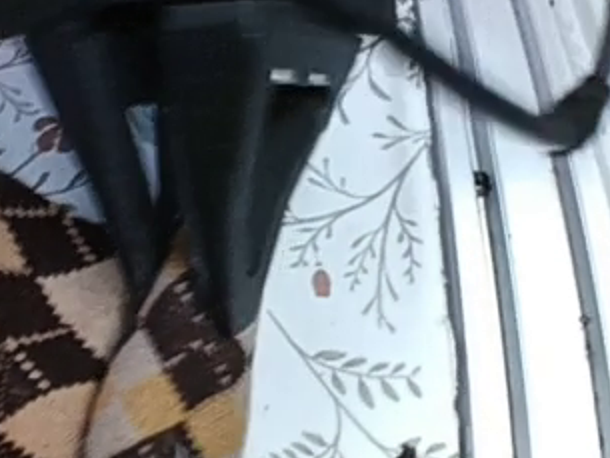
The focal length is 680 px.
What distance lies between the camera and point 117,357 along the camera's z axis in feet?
0.502

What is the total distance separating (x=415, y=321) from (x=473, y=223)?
3.9 centimetres

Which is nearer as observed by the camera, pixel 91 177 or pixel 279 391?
pixel 91 177

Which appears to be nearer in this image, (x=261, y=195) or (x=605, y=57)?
(x=261, y=195)

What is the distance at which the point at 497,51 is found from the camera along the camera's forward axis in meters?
0.244

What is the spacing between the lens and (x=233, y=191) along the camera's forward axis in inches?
5.47

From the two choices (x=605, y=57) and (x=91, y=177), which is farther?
(x=605, y=57)

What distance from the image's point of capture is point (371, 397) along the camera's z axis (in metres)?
0.182

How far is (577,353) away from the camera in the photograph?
7.66 inches

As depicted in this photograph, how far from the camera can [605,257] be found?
20.9cm

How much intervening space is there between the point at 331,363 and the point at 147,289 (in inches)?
2.23

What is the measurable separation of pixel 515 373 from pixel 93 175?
0.128 metres

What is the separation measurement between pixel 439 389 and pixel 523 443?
29 millimetres

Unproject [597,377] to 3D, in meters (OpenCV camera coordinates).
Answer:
(0.088, 0.046, 0.192)

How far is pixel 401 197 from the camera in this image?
0.692ft

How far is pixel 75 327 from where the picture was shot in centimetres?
16.8

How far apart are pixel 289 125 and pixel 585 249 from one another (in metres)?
0.111

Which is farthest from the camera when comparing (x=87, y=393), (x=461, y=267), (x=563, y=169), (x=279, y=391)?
(x=563, y=169)

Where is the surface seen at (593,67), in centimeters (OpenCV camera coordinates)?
(11.4, -6.1, 24.6)

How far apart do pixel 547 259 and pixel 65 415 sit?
5.83 inches

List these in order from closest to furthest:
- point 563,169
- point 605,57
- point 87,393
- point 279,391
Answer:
point 87,393 < point 279,391 < point 563,169 < point 605,57

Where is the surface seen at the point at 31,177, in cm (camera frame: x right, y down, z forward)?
(-8.4, -1.5, 19.7)

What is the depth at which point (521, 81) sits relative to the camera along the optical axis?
0.783 ft
